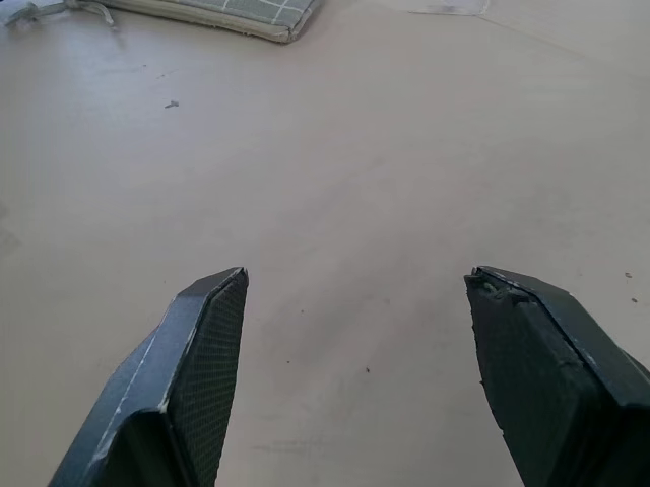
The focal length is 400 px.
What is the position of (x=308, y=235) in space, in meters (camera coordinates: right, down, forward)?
(-0.005, -0.004, 0.185)

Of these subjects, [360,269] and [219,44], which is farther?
[219,44]

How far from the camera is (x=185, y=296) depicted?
7.7 centimetres

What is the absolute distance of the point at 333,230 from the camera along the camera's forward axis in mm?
187

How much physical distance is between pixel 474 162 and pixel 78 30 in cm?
32.4

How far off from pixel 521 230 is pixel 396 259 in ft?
0.201

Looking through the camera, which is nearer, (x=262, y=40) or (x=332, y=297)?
(x=332, y=297)

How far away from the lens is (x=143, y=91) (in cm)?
26.7

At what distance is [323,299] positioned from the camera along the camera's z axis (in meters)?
0.162

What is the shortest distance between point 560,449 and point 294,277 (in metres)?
0.120

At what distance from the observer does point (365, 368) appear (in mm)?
140

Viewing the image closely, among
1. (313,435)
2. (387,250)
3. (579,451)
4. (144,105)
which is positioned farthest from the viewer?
(144,105)

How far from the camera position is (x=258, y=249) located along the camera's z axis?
18.2 centimetres

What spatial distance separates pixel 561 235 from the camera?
7.12 inches

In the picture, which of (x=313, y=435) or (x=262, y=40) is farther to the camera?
(x=262, y=40)

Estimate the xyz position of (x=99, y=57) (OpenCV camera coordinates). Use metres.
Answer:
(-0.164, -0.139, 0.295)

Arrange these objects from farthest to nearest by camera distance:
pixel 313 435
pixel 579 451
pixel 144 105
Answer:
pixel 144 105, pixel 313 435, pixel 579 451

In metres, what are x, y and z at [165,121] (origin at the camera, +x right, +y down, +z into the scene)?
(-0.095, -0.076, 0.246)

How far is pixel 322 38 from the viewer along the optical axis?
29.8 centimetres

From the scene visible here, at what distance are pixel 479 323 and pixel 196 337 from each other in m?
0.064

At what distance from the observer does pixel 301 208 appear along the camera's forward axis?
0.197 metres

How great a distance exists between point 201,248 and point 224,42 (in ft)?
0.632
